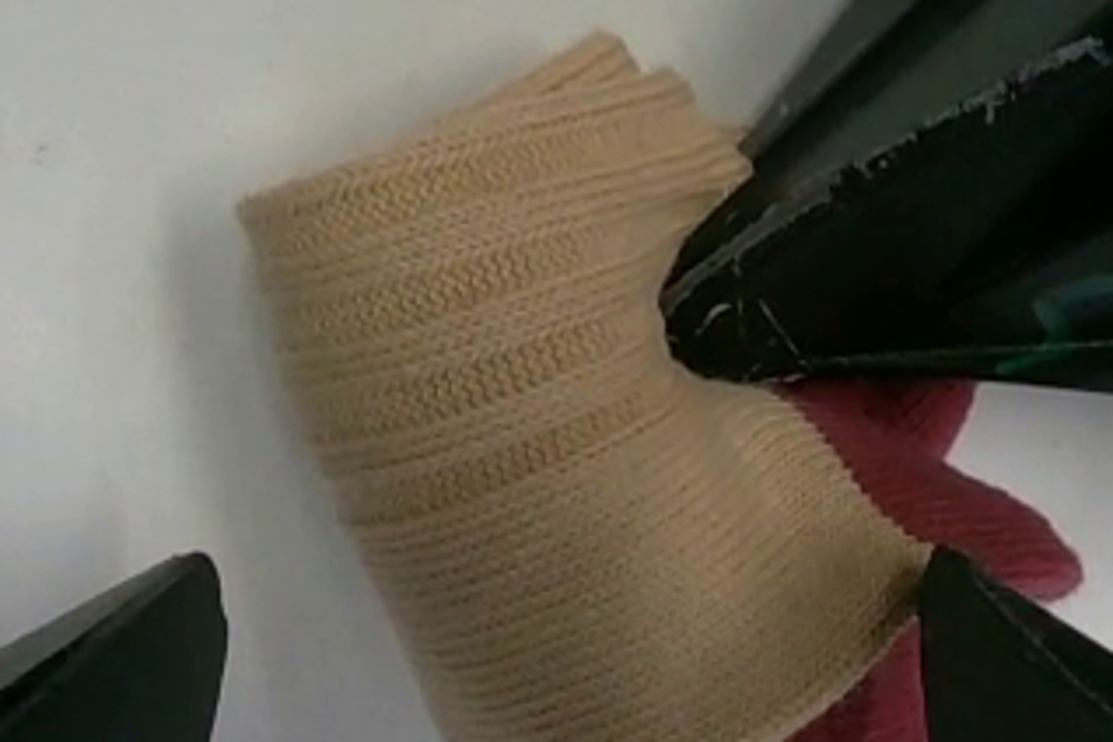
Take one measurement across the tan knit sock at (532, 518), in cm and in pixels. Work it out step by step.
True span ≈ 5.4 cm
Opposite edges: (384, 588), (783, 401)
Span in the image = sqrt((783 - 384)^2 + (588 - 401)^2) = 441 px
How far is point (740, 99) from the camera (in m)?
0.187
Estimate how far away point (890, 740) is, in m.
0.165
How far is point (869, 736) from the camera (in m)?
0.164
